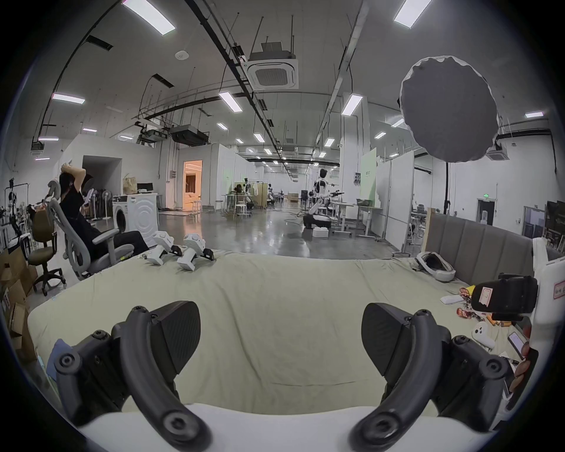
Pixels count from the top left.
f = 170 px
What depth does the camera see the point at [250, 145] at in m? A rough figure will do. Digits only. 7.2
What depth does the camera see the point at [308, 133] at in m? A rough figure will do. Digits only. 7.0
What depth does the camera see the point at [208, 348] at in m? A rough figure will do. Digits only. 0.3
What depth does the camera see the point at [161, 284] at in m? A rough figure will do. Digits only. 0.6
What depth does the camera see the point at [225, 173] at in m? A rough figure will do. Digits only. 6.9
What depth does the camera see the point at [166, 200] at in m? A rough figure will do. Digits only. 5.9
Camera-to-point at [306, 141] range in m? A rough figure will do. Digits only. 7.1
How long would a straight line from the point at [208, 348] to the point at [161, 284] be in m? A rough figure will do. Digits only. 0.4
